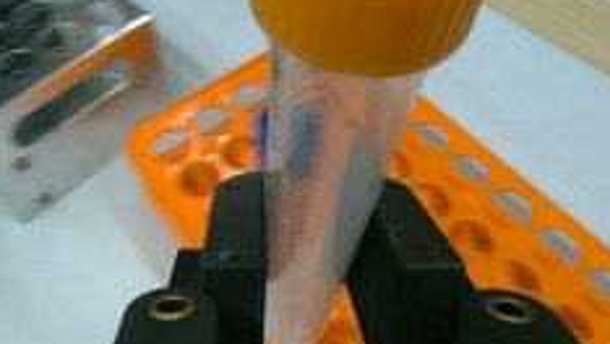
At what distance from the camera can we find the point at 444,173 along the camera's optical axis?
244 millimetres

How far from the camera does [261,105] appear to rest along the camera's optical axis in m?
0.27

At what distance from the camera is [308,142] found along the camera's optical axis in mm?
65

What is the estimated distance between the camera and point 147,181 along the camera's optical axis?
243mm

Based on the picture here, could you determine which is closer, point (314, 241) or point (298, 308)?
point (314, 241)

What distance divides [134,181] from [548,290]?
199mm

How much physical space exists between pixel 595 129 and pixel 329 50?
0.31 m

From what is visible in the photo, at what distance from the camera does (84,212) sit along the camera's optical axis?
0.28 metres

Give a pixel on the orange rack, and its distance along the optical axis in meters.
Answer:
(530, 254), 0.225 meters

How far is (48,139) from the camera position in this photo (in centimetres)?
25.7

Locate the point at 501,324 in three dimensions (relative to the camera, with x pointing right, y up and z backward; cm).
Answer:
(2.3, -1.8, -6.8)

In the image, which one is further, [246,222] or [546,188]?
[546,188]

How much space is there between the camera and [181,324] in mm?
65

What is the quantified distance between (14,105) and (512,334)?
0.22m

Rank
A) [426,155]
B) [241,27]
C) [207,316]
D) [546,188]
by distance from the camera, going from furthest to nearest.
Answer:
[241,27] > [546,188] > [426,155] > [207,316]

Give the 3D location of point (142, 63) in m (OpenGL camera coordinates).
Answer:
(-0.081, 0.053, -0.273)

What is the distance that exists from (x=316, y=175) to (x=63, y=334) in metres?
0.22

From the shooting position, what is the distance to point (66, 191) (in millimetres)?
286
